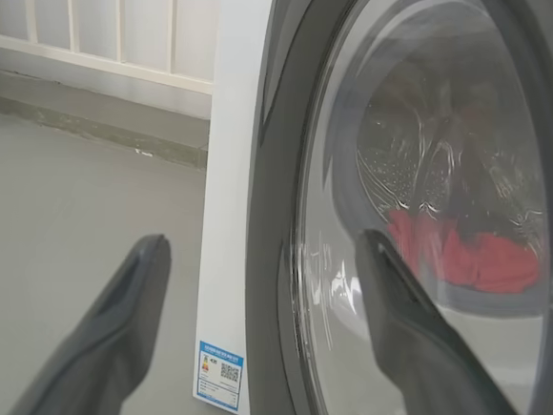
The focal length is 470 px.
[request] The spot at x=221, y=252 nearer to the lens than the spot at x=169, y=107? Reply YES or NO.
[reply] YES.
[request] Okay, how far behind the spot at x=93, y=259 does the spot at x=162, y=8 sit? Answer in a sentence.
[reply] Relative to the spot at x=93, y=259, the spot at x=162, y=8 is further back by 1.4 ft.
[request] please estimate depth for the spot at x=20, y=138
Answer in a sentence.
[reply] The distance from the camera to the spot at x=20, y=138 is 5.0 ft.
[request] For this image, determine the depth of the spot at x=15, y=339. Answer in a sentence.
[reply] In camera coordinates, the spot at x=15, y=339 has a depth of 2.6 ft.
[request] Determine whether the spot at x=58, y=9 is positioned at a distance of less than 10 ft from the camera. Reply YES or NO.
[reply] YES.
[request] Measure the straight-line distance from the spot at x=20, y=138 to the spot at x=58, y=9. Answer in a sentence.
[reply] A string stretched from the spot at x=20, y=138 to the spot at x=58, y=9 would measure 1.5 ft.
